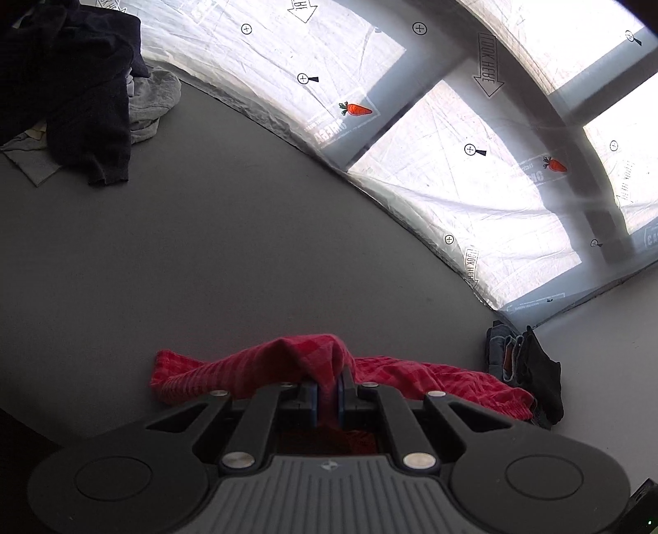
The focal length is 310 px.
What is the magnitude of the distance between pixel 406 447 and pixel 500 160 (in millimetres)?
711

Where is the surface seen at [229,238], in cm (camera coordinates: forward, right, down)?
(45.9, -15.5, -9.7)

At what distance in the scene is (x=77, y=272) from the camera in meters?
0.298

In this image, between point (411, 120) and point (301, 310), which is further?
point (411, 120)

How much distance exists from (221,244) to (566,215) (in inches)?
31.80

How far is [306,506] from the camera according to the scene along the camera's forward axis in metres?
0.048

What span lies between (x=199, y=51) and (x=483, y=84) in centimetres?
64.3

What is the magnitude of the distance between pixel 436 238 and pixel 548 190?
348 mm

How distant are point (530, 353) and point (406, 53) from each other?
72.5 cm

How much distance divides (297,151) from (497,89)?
1.557 feet

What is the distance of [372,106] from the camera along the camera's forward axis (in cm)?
56.0

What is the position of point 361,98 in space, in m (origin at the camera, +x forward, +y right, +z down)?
(0.554, 0.072, -0.431)

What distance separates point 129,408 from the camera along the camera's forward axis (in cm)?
28.3

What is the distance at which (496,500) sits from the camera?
0.143 feet

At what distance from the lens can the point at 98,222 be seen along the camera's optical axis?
0.337 meters

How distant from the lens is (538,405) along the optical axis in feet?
2.041

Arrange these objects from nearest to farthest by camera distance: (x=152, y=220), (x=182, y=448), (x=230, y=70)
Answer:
1. (x=182, y=448)
2. (x=152, y=220)
3. (x=230, y=70)

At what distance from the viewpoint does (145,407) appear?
295 millimetres

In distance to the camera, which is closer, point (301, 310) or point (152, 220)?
point (152, 220)

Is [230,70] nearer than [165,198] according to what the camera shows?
No

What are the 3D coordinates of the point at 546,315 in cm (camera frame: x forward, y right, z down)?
(86.8, 75.3, 5.4)

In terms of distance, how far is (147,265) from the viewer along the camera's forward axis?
363mm

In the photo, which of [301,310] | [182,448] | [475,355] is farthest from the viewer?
[475,355]
